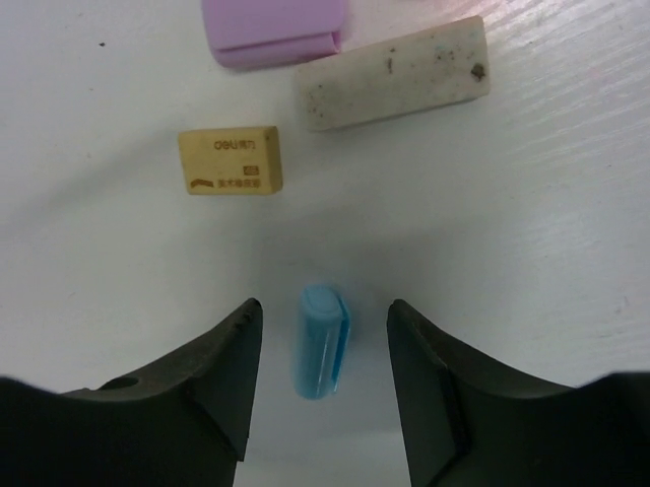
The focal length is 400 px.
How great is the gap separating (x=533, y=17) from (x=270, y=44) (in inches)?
2.93

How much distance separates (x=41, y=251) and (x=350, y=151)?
0.154 metres

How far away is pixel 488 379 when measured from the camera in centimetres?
7.4

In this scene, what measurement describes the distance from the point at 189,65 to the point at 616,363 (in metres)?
0.181

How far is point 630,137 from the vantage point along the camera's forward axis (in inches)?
4.43

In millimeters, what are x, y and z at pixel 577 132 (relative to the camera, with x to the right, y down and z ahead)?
(72, -33, 115)

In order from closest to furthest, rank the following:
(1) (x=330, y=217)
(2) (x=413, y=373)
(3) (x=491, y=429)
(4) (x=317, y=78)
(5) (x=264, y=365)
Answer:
(3) (x=491, y=429), (2) (x=413, y=373), (4) (x=317, y=78), (1) (x=330, y=217), (5) (x=264, y=365)

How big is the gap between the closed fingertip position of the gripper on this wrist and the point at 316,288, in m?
0.009

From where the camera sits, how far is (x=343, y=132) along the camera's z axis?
131mm

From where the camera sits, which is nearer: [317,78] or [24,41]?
[317,78]

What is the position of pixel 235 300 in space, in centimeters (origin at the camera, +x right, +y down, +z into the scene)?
(-4.0, 2.3, 16.8)

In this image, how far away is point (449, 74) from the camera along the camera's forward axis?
10.9 cm

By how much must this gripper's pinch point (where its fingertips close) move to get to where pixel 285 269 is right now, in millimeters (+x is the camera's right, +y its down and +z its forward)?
(-15, -14, 8)

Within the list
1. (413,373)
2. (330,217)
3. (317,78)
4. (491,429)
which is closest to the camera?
(491,429)

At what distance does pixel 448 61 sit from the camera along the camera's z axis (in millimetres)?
108

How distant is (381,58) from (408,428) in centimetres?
10.3

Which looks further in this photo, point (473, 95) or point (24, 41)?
point (24, 41)

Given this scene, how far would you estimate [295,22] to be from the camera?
11.2 cm

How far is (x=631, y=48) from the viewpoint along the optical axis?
0.105 meters

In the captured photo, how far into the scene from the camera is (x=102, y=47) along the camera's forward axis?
140 mm

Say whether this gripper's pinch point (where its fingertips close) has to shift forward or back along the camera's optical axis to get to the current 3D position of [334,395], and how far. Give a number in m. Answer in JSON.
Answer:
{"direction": "forward", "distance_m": 0.025}

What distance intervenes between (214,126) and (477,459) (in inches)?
5.01

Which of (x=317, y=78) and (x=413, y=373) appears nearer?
(x=413, y=373)

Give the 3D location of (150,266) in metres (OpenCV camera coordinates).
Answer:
(-0.077, 0.009, 0.171)

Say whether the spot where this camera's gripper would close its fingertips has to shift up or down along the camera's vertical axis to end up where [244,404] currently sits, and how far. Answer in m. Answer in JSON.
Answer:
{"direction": "down", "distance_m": 0.021}

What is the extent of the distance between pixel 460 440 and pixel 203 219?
12.3cm

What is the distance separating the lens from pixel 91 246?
0.175m
